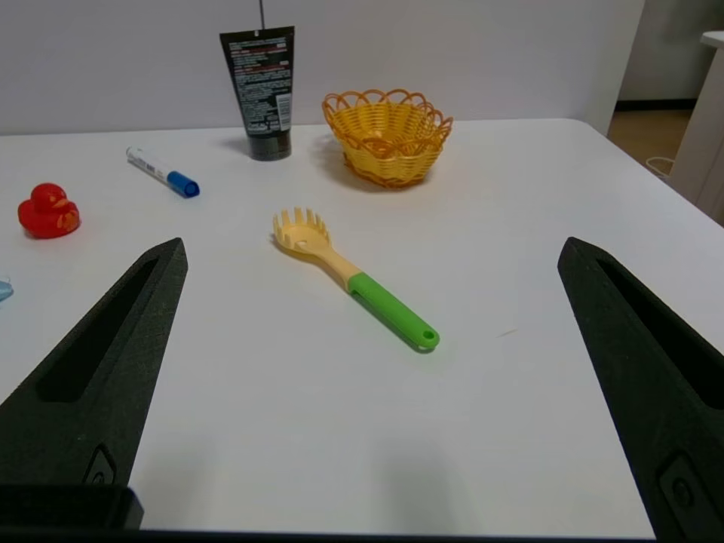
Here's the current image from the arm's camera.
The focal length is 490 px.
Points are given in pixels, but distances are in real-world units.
Kindly provide the distance between the spot at pixel (636, 365) and the spot at pixel (560, 30).
61.7 cm

So which is further, the spot at pixel (586, 390) or the spot at pixel (719, 499)?
The spot at pixel (586, 390)

Estimate depth: the spot at pixel (294, 424).
24.7 cm

Work out how far the spot at pixel (636, 365) is from the camera's viewpoint.
9.0 cm

Not the pixel distance, the real one: how far is the spot at pixel (586, 390) from the spot at pixel (719, 499)?
21.3 cm

